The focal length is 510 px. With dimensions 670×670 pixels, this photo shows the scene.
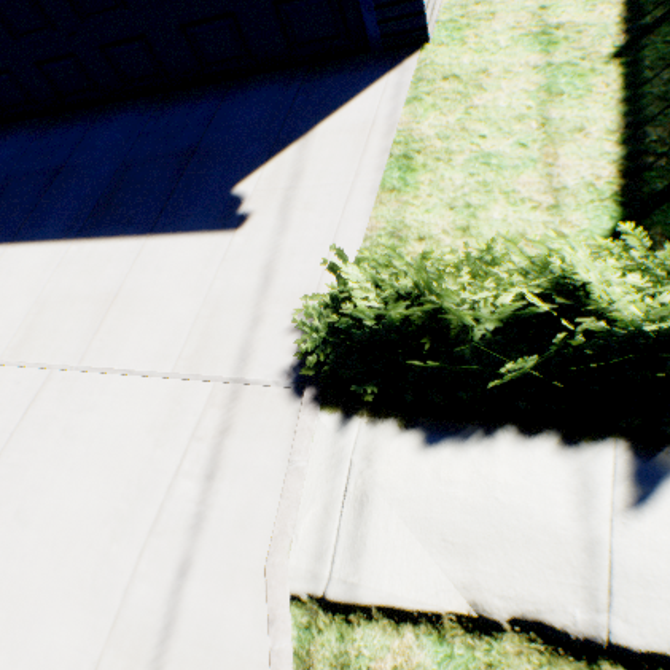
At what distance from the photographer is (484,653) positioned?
2688mm

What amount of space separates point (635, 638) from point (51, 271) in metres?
7.01

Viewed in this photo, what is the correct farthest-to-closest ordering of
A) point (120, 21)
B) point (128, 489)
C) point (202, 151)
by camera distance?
point (120, 21) → point (202, 151) → point (128, 489)

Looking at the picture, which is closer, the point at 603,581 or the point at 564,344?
the point at 603,581

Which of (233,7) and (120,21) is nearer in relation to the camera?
(233,7)

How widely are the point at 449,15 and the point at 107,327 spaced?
578 centimetres

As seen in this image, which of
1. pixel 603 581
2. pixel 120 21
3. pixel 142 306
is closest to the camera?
pixel 603 581

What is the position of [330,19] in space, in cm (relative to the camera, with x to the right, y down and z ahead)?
(-6, -391, 694)

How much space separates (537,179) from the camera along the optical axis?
487 centimetres

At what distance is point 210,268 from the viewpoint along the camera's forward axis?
221 inches

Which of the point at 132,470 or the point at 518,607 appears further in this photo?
the point at 132,470

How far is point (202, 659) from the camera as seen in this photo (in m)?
3.18

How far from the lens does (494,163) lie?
5.17 meters

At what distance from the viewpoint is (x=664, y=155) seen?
15.0ft

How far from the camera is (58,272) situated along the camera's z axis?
6533 mm

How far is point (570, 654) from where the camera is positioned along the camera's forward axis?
2.57 metres

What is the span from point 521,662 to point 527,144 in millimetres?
4522

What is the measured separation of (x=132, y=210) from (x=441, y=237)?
4152 mm

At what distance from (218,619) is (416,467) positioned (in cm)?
172

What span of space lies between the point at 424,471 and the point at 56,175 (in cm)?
747

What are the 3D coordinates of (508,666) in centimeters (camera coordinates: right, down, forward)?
(96, 184, 262)

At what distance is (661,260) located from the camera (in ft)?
10.7

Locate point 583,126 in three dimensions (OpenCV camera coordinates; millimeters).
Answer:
(2350, -1929, 5077)
